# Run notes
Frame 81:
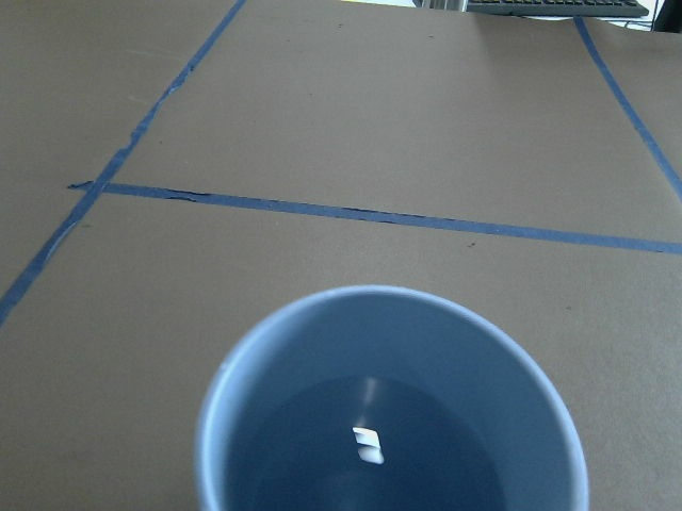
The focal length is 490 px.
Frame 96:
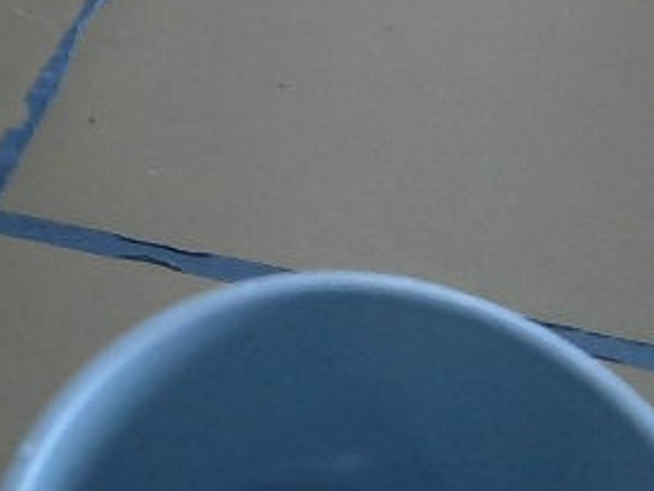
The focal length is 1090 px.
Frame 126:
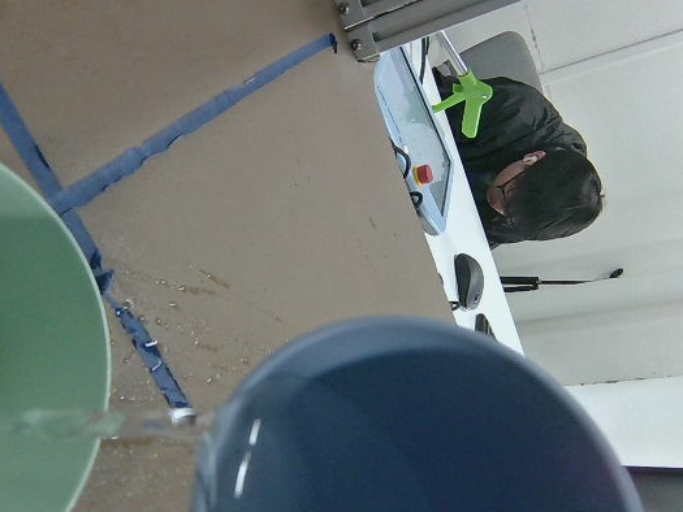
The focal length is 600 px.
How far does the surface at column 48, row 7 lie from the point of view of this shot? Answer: Looks like 25.1 cm.
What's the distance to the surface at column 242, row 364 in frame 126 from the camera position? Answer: Somewhere near 32.5 cm.
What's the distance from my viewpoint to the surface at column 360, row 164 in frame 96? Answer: Depth: 37.1 cm.
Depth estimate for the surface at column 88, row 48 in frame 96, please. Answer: That's 39.9 cm.
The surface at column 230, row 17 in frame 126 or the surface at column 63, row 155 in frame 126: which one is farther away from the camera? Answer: The surface at column 230, row 17 in frame 126 is farther.
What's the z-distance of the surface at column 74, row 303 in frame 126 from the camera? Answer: Its depth is about 18.9 cm.
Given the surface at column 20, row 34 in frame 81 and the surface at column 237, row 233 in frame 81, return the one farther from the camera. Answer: the surface at column 20, row 34 in frame 81
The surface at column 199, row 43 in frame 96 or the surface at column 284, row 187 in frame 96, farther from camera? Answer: I'd go with the surface at column 199, row 43 in frame 96.
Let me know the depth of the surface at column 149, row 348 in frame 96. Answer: 18.3 cm from the camera.
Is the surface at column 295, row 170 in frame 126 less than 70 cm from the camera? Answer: Yes
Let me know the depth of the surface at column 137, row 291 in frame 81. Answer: That's 26.1 cm.
